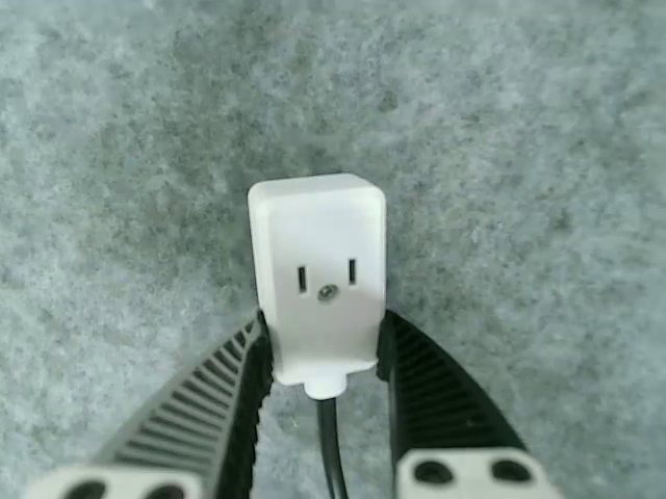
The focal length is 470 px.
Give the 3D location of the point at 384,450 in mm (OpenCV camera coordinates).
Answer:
(16, 61, 144)

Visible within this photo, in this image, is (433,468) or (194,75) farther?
(194,75)

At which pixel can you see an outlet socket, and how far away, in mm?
(317, 266), 111 mm

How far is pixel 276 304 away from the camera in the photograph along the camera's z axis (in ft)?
0.369

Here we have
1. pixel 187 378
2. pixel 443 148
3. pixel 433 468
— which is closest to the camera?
pixel 433 468

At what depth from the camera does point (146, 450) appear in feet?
0.260

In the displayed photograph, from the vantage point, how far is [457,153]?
0.385 ft

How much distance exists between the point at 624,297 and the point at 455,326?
4.3cm

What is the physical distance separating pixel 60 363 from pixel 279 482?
80mm

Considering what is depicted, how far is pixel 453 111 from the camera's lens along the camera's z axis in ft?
0.377

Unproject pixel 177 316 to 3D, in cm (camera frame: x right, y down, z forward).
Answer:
(-4.6, 2.0, 14.1)

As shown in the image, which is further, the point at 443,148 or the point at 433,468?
the point at 443,148

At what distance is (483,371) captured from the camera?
0.132 metres

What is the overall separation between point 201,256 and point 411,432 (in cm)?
7.9

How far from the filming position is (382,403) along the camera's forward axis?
5.49 inches

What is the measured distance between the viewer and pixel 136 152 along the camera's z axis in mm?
129

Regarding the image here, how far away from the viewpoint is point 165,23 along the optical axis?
0.390 feet

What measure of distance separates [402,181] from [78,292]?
0.103 m
